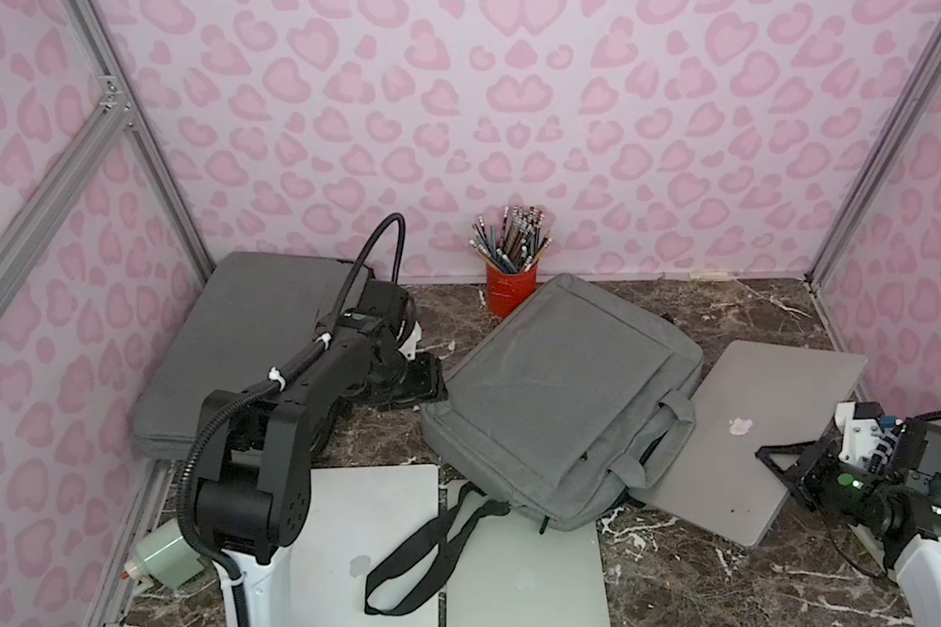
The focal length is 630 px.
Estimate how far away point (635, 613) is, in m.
0.84
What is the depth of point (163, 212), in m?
1.10
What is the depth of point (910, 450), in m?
0.65
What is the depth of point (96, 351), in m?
0.93
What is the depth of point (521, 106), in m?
1.00
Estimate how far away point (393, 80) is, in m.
0.97
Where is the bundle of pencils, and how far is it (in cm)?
(513, 247), 111.3 cm
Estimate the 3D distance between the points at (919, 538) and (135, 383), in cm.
106.0
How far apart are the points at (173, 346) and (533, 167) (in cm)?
68.7
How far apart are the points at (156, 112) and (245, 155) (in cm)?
14.2
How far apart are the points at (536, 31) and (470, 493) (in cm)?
68.1
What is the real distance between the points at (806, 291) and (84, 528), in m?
1.29
